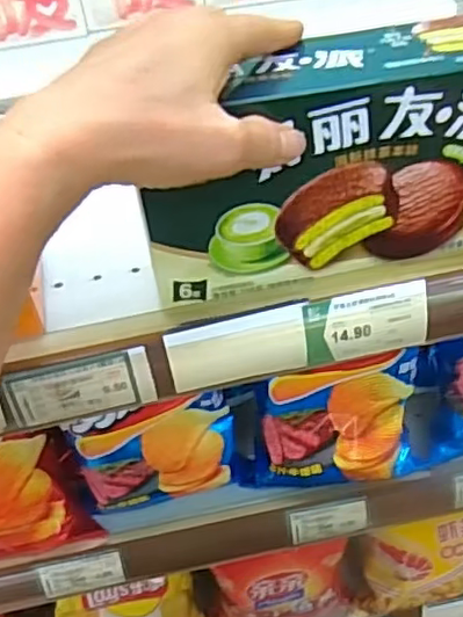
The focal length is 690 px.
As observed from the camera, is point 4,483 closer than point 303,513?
Yes

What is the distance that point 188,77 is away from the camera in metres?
0.271

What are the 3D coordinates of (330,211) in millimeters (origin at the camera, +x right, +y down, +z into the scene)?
(50, -48, 351)

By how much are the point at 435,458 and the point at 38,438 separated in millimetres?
286

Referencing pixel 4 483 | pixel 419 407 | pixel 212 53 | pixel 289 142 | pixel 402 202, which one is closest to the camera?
pixel 212 53

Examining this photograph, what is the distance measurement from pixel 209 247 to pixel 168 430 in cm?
15.4

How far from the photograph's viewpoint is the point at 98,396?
0.363m

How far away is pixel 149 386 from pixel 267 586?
1.046 ft

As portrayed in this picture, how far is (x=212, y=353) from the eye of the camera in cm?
36.7

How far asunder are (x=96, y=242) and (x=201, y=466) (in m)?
0.169

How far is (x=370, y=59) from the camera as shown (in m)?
0.327

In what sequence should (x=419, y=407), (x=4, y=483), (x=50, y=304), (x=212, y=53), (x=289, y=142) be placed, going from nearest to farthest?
1. (x=212, y=53)
2. (x=289, y=142)
3. (x=50, y=304)
4. (x=4, y=483)
5. (x=419, y=407)

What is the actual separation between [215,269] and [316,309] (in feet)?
0.189

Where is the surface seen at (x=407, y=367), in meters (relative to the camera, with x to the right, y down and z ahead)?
(0.117, 0.039, 0.448)

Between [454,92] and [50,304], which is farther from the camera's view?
[50,304]

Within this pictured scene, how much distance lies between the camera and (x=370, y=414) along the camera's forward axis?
46.1cm

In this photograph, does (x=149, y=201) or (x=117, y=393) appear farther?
(x=117, y=393)

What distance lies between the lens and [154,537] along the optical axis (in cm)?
49.6

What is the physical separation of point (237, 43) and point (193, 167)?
61 mm

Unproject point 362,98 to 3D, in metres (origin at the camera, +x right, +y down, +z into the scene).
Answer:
(0.059, -0.092, 0.316)

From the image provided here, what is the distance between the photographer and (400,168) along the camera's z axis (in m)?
0.341

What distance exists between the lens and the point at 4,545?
0.471 metres

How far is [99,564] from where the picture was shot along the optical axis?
48.9 centimetres
